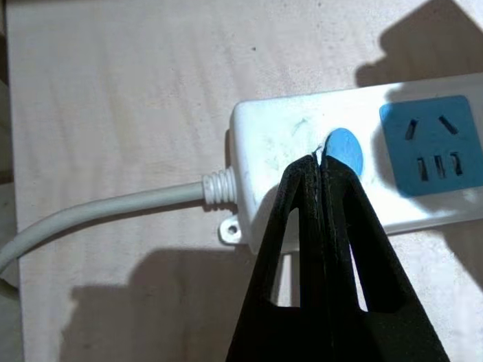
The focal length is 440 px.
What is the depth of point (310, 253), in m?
0.094
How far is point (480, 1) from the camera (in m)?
0.229
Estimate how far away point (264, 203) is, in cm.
16.2
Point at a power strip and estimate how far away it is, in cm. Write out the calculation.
Location: (468, 138)
Edge pixels: (413, 82), (433, 225)
Apparent size = √((433 − 413)² + (225 − 82)²) = 144 px
Real size ≈ 5.7 cm
Distance = focal length × real size ÷ apparent size = 440 × 5.7 ÷ 144 = 17.4 cm
